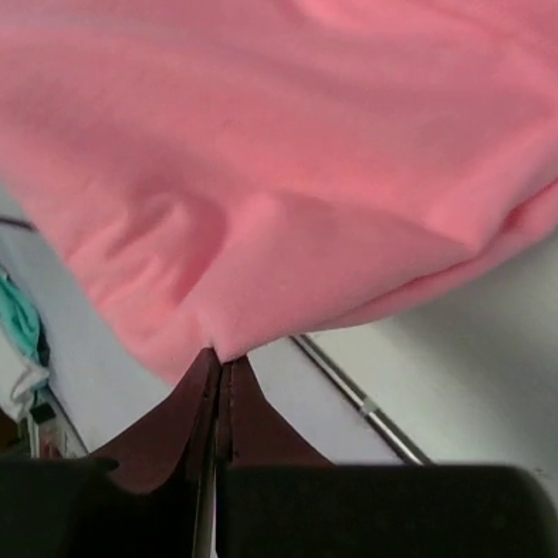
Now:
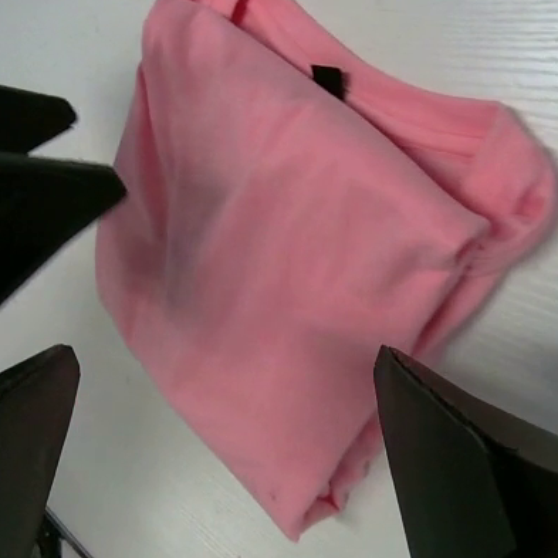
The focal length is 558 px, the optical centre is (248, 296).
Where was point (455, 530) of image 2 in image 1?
on the gripper
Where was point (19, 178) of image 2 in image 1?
moved
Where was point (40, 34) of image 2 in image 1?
out of view
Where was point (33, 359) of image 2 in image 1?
on the gripper
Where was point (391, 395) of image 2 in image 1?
on the gripper
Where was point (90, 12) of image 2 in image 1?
out of view
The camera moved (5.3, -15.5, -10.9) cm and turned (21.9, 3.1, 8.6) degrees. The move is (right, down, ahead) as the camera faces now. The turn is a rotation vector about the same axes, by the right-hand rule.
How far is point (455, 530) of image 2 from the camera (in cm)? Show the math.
Same point in image 1: it moves with the camera, so can't triangulate
Estimated depth ≈ 9.3 cm
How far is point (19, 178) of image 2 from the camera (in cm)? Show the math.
Same point in image 1: it moved, so can't triangulate
Estimated depth ≈ 18.0 cm
